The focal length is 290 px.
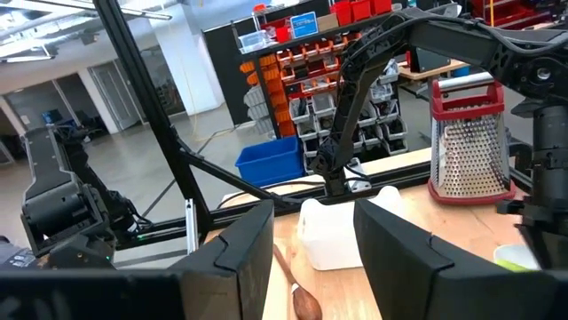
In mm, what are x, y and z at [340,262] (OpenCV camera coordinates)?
(99, 179, 515)

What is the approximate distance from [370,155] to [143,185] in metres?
2.721

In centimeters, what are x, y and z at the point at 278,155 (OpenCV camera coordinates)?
(-5.7, -6.3, 240.8)

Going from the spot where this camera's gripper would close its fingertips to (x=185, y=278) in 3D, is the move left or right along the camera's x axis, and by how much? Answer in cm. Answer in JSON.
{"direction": "left", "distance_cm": 2.3}

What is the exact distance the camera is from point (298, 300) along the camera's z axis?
1.549 feet

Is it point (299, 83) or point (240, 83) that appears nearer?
point (299, 83)

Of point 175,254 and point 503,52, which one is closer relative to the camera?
point 503,52

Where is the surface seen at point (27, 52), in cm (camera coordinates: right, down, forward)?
(-417.6, -178.9, 461.8)

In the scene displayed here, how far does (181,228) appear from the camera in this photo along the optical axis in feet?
2.621

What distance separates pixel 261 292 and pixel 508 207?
41.0cm

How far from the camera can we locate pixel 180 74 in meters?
4.951

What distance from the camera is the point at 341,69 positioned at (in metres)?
0.506

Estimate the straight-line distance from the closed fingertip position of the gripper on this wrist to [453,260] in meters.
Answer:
0.054

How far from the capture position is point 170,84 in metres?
4.992

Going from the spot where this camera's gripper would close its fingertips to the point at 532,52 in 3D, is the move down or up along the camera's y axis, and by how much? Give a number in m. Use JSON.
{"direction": "up", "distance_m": 0.131}

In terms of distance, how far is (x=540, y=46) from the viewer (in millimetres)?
295

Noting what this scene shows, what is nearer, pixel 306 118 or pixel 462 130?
pixel 462 130

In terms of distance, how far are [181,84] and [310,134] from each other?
3.549 metres

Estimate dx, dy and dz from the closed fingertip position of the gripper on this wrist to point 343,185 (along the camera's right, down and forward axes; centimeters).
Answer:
(13.1, 3.7, 59.4)

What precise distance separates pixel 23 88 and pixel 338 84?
20.390ft

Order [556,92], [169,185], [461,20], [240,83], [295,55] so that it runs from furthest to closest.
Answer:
[240,83] → [169,185] → [295,55] → [461,20] → [556,92]

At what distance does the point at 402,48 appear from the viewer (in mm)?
441

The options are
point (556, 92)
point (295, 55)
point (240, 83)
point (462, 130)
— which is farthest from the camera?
point (240, 83)

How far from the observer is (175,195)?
10.381ft

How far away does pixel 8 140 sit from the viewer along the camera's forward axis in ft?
15.860

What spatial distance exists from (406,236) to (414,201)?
629 mm

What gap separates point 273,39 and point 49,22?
4406 mm
